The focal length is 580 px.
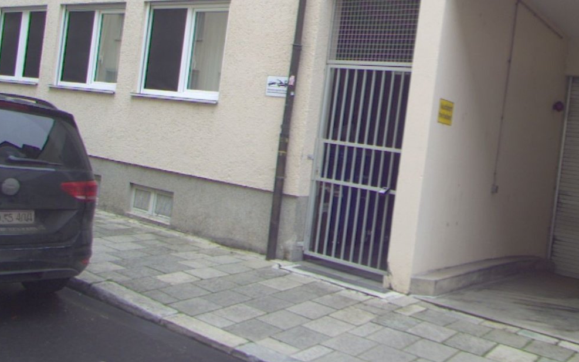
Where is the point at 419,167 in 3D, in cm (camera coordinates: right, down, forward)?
(133, -13, 585)

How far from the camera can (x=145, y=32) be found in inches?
355

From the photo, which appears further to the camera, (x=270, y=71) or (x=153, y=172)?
(x=153, y=172)

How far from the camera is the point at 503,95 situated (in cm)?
705

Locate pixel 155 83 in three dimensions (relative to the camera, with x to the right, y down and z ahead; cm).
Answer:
(-190, -138, 893)

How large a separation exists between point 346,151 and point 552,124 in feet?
11.3

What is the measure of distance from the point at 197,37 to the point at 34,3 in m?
4.15

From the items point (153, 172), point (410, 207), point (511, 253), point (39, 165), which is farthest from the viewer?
point (153, 172)

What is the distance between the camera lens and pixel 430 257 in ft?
19.9

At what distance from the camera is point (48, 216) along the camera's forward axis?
15.9 feet

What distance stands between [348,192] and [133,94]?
353 cm

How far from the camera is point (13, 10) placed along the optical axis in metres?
11.8

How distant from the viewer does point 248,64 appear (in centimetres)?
748

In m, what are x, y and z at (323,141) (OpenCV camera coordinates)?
(0.42, -0.46, 6.91)

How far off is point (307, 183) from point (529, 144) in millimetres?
3461

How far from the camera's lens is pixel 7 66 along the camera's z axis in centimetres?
1187

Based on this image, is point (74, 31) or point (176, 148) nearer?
point (176, 148)

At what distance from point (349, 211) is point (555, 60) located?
13.2 ft

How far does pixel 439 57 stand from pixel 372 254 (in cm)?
309

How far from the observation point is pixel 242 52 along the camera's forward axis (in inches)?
300

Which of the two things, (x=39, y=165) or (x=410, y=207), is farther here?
(x=410, y=207)

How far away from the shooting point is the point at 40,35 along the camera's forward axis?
36.6 feet

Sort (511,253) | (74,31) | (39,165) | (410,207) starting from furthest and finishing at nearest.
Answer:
1. (74,31)
2. (511,253)
3. (410,207)
4. (39,165)
